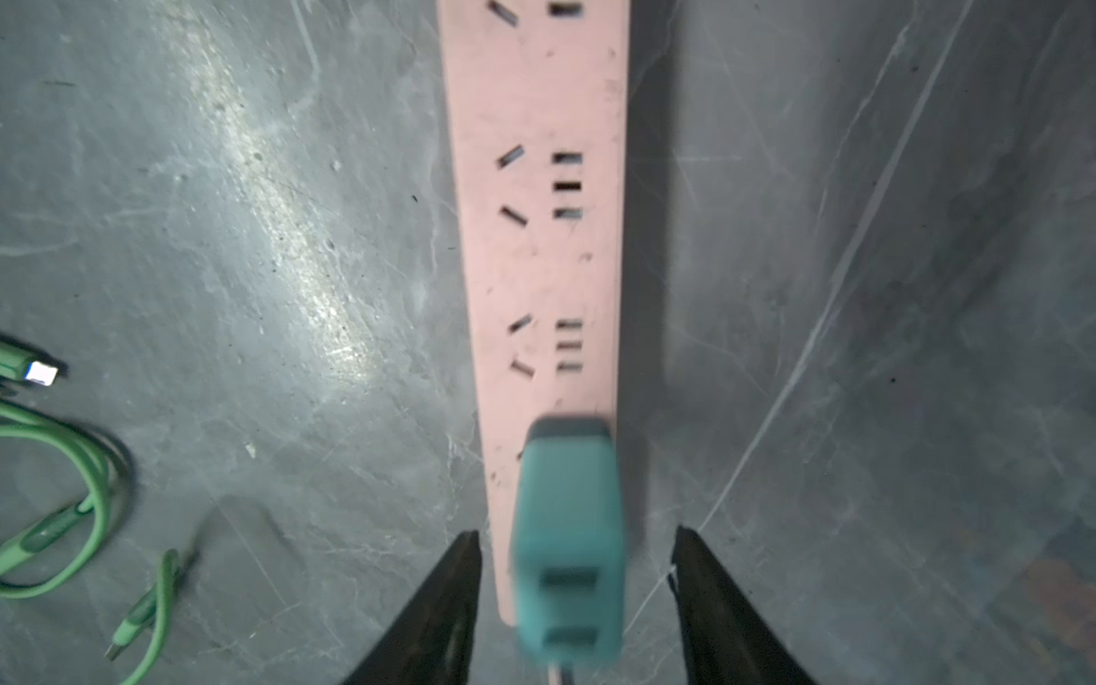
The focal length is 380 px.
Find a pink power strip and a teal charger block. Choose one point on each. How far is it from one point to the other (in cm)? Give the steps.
Pink power strip: pixel (535, 206), depth ≈ 10.1 cm
Teal charger block: pixel (566, 535), depth ≈ 9.4 cm
Difference across the image ≈ 7.7 cm
Depth difference = 10.1 - 9.4 = 0.7 cm
Distance = √(difference across the image² + depth difference²) = √(7.7² + 0.7²) = 7.7 cm
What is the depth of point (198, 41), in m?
0.11
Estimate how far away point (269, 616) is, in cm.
18.1
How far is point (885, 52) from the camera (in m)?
0.12
